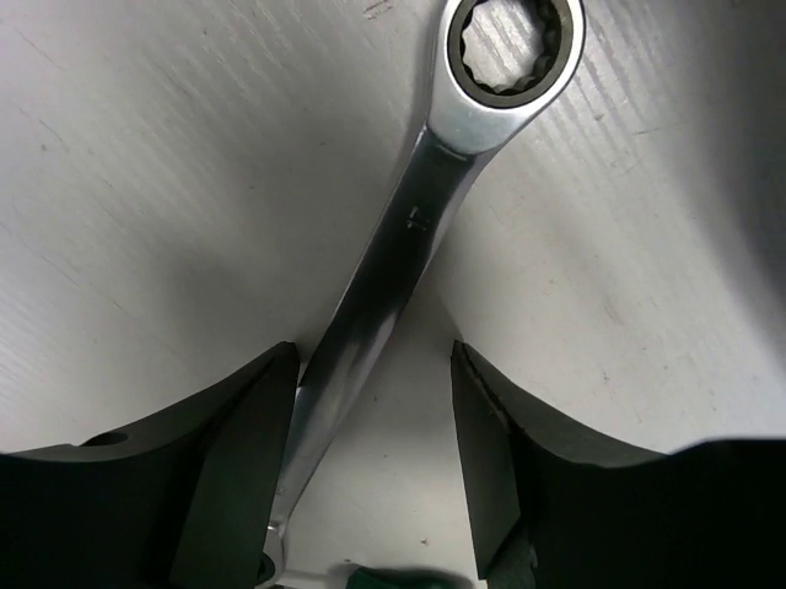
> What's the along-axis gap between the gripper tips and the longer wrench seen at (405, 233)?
Estimated 0.4 inches.
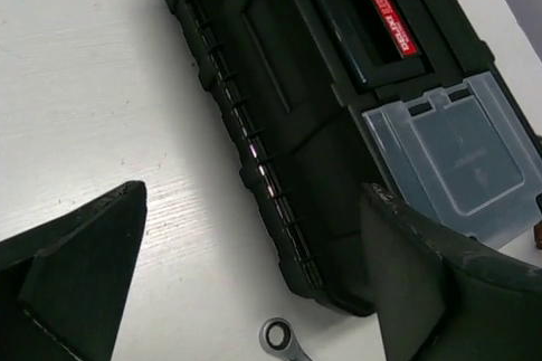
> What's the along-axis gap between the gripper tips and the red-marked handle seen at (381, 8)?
Estimated 8.4 inches.
